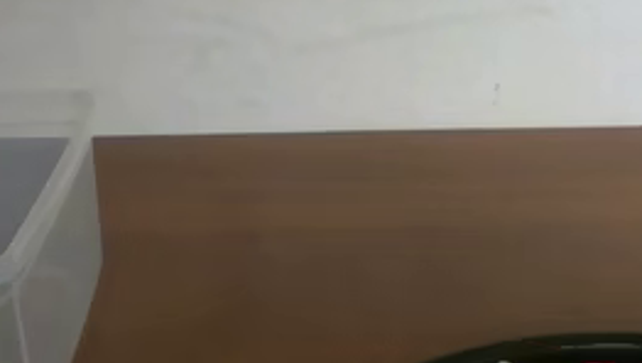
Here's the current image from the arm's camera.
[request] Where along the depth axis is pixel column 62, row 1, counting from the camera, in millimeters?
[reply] 585 millimeters
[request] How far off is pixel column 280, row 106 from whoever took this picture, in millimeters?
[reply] 621 millimeters
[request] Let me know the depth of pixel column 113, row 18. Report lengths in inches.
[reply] 23.3 inches
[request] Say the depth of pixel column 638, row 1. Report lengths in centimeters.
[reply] 58.9 centimeters
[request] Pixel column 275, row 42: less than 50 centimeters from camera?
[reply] No
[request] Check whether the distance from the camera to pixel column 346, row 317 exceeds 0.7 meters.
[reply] No
